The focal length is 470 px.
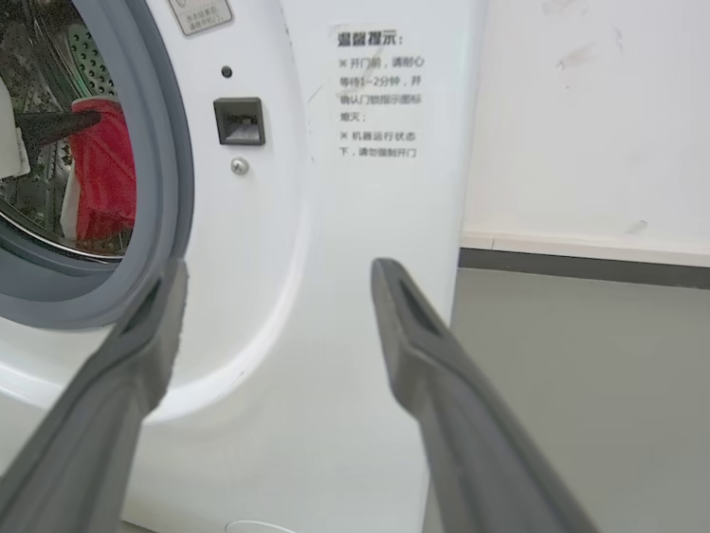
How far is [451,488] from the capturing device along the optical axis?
73 millimetres

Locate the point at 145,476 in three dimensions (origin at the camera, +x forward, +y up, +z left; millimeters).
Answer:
(409, -194, 192)

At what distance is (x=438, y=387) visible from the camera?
0.268ft

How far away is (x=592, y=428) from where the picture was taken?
0.651 meters

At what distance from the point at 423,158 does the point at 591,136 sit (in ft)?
2.215

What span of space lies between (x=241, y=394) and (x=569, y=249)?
0.718m

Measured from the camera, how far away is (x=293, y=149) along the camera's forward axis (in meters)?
0.209

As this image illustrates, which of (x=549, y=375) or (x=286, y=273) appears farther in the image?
(x=549, y=375)

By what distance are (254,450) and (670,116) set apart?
2.381 ft

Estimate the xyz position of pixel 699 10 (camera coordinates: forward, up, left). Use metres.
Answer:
(0.643, 0.326, -0.436)

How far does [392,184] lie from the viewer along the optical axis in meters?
0.194

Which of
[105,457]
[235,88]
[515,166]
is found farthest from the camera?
[515,166]

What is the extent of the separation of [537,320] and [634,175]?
0.860ft

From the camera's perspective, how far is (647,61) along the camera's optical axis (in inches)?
27.06

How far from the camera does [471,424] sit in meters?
0.075

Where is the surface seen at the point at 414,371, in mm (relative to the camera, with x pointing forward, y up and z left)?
(87, -18, -10)

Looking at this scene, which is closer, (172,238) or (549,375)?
(172,238)

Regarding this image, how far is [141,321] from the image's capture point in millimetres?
86

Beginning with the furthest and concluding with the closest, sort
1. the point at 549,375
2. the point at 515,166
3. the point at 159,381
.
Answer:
the point at 515,166, the point at 549,375, the point at 159,381

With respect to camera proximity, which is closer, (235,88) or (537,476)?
(537,476)

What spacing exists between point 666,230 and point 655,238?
0.062ft

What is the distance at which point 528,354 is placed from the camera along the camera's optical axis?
75.6 centimetres

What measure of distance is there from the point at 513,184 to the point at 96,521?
0.838 meters
